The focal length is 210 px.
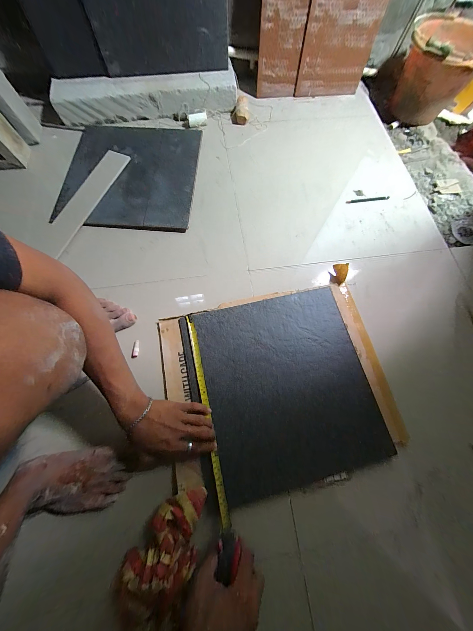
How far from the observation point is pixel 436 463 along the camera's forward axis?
455mm

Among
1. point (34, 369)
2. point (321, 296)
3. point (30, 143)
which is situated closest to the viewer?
point (34, 369)

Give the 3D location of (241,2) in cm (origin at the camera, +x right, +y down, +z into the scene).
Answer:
(1.8, -114.0, 75.9)

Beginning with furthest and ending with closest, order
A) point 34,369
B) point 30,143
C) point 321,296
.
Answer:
point 30,143
point 321,296
point 34,369

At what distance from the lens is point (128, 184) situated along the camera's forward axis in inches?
25.70

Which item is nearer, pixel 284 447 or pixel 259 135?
pixel 284 447

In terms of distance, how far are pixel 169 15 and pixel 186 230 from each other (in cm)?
74.4

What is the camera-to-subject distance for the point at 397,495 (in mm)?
436

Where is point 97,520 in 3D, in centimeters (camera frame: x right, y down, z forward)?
(-29.9, 44.0, 44.7)

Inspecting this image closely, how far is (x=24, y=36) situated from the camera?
0.69m

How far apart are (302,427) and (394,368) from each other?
0.33 metres

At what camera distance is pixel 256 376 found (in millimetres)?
477

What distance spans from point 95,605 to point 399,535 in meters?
0.53

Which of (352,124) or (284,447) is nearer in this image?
(284,447)

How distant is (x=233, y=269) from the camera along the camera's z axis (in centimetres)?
58.5

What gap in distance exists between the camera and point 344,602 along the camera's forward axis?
317mm

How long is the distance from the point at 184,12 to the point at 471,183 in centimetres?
110.8

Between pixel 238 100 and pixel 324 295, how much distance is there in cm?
79.4

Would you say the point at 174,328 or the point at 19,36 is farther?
the point at 19,36

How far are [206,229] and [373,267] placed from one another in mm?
491

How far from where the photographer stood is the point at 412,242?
610 millimetres

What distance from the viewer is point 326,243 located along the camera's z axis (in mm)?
606

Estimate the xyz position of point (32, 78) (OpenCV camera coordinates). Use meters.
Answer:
(-0.758, -0.879, 0.773)
